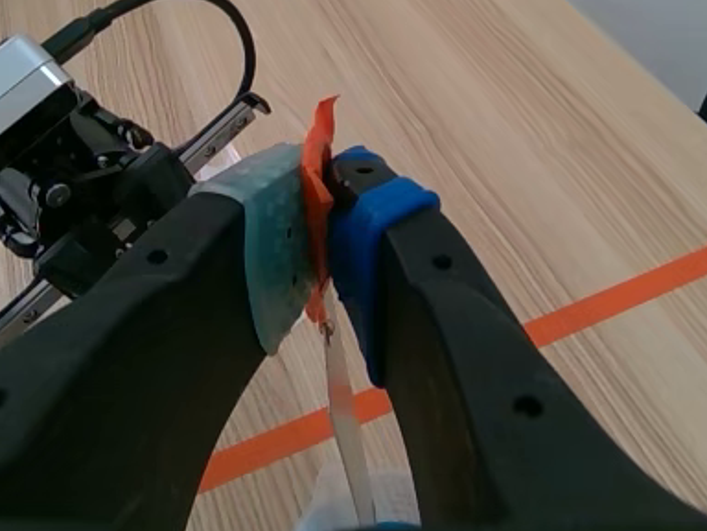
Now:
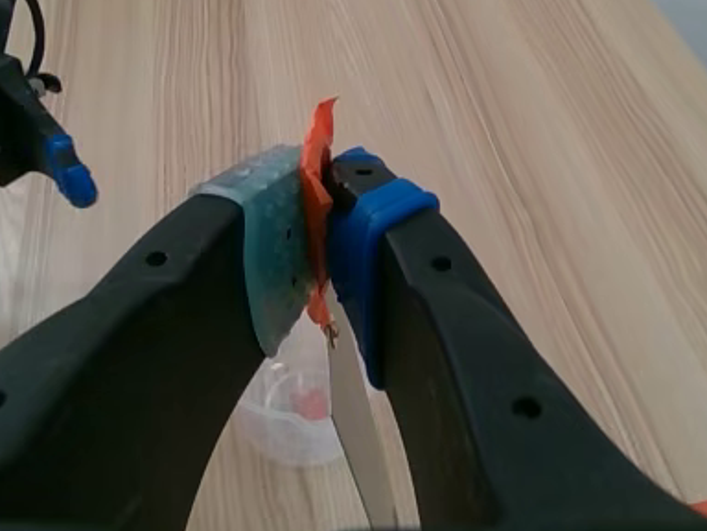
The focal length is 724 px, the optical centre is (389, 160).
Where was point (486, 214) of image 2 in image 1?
[389, 131]
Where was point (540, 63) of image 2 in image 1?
[415, 9]
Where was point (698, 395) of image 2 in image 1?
[575, 226]
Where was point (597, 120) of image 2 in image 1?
[468, 43]
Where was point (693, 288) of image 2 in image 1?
[562, 151]
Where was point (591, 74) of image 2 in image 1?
[459, 9]
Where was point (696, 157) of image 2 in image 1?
[553, 55]
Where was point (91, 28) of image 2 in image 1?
hidden
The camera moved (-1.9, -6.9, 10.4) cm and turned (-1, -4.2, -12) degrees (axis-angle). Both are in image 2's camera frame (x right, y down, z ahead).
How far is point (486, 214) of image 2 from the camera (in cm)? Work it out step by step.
In image 1: (389, 131)
Lens distortion: small
Without the rotation = (389, 131) rotated by (1, 4.2, 12) degrees = (449, 125)
Shift in y = 125 − 214 = -89 px
Pixels from centre = 125 − 160 = -35 px
Depth = (focal length × move down − pixels from centre × move ahead) ÷ shift = (724 × (-6.9) − (-35) × 10.4) ÷ (-89) = (-4995.6 − (-364)) ÷ (-89) = -4631.6 ÷ (-89) = 52.0 cm
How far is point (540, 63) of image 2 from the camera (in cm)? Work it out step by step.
In image 1: (415, 9)
Lens distortion: small
Without the rotation = (415, 9) rotated by (1, 4.2, 12) degrees = (501, 9)
Shift in y = 9 − 63 = -54 px
Pixels from centre = 9 − 160 = -151 px
Depth = (focal length × move down − pixels from centre × move ahead) ÷ shift = (724 × (-6.9) − (-151) × 10.4) ÷ (-54) = (-4995.6 − (-1570.4)) ÷ (-54) = -3425.2 ÷ (-54) = 63.4 cm
